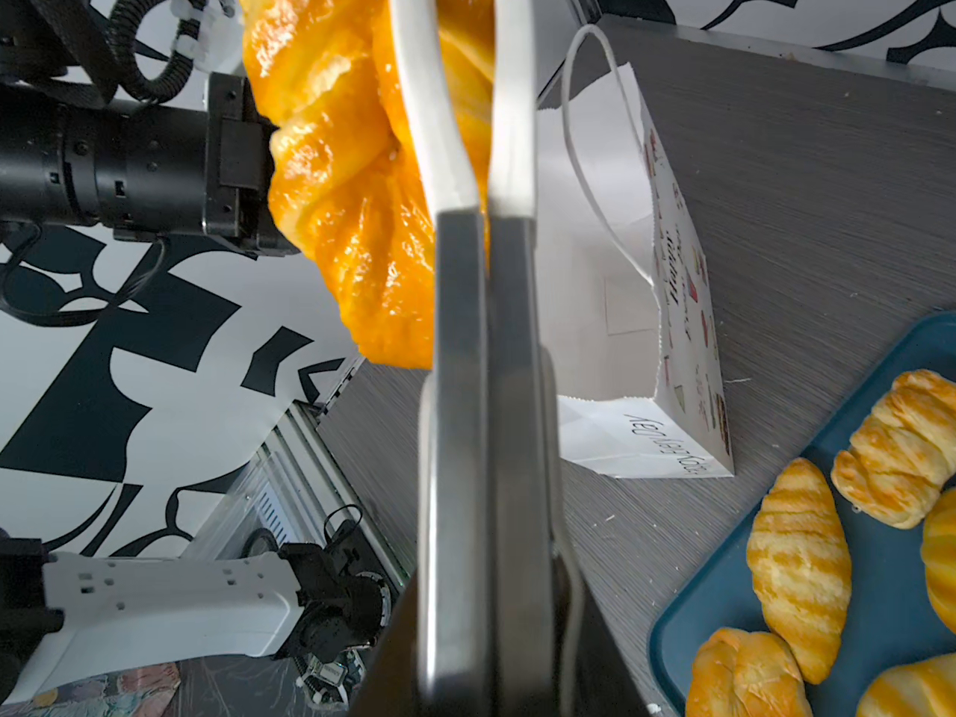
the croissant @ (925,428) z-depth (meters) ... 0.359
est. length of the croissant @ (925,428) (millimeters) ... 110
